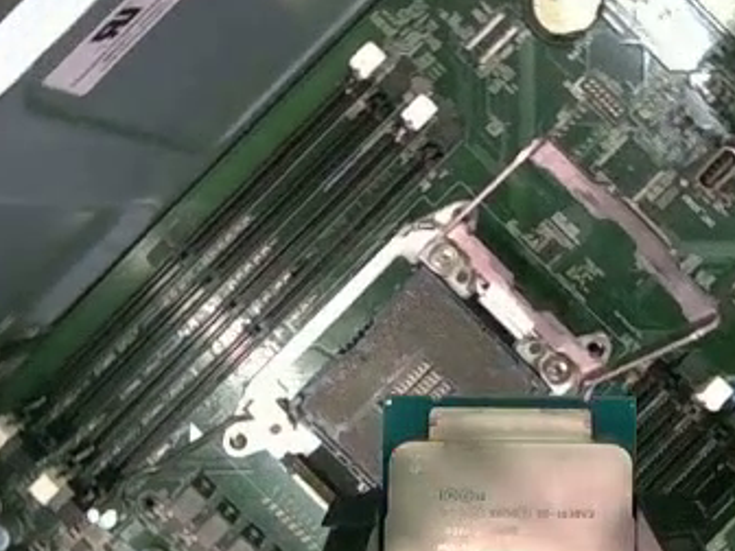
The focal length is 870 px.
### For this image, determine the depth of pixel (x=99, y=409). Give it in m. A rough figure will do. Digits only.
0.27

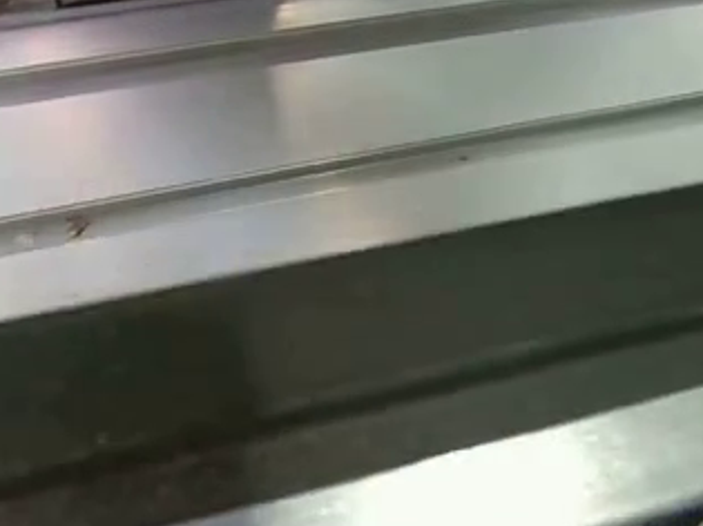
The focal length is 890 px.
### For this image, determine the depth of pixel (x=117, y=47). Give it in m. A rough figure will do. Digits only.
0.24

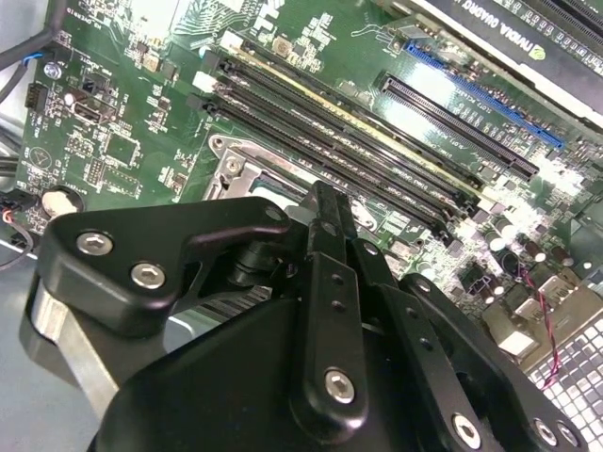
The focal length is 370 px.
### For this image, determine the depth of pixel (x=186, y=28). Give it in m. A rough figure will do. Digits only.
0.18

